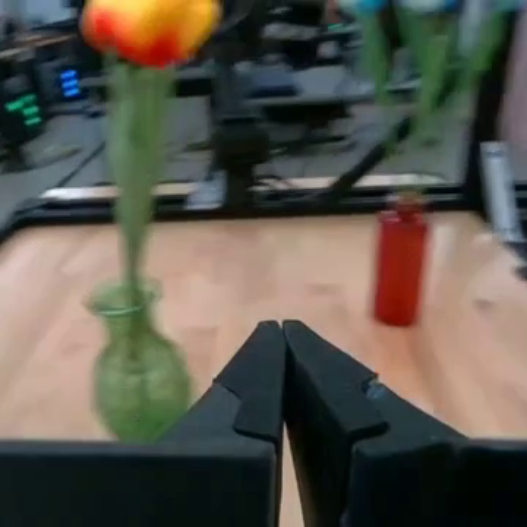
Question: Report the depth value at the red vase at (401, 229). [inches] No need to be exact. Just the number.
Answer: 18

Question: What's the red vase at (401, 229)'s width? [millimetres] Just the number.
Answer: 44

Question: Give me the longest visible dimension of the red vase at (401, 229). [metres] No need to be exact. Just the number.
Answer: 0.13

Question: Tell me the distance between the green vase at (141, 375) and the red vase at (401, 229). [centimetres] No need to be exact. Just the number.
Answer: 28

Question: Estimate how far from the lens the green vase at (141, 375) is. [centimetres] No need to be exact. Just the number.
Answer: 34

